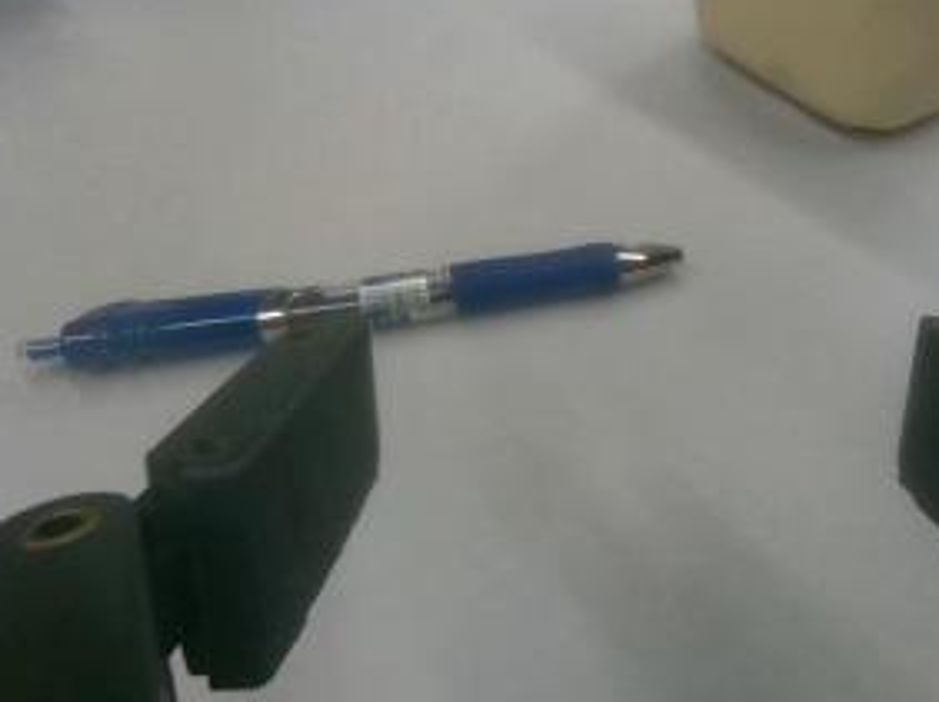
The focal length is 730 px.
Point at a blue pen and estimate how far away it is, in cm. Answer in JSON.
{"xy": [134, 331], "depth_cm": 15.7}
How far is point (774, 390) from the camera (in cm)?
15.5
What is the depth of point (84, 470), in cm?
14.7
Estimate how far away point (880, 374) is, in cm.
15.7
